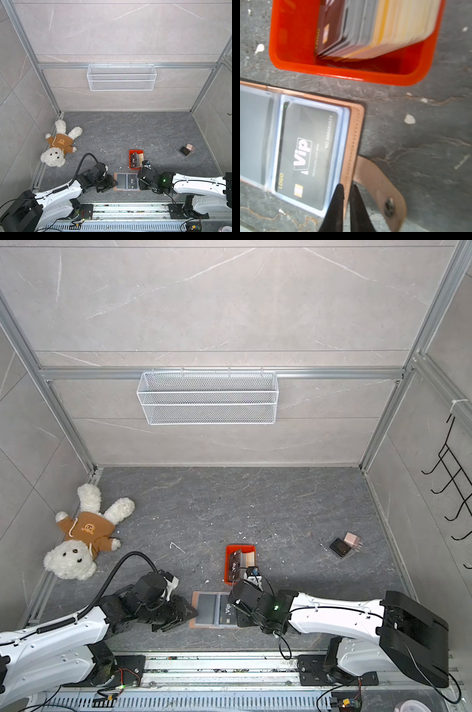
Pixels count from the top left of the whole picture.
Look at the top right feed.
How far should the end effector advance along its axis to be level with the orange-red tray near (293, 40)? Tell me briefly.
45 millimeters from the fingertips.
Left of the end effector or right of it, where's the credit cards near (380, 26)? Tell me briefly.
From what I can see, right.
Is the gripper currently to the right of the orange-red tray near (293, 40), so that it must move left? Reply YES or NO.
YES.
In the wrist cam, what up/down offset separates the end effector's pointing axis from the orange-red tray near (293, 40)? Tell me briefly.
Target offset 91 millimeters up.
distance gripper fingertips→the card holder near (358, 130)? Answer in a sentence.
Distance is 43 millimeters.
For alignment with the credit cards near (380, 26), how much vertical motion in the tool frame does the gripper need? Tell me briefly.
Around 96 millimeters up, I think.
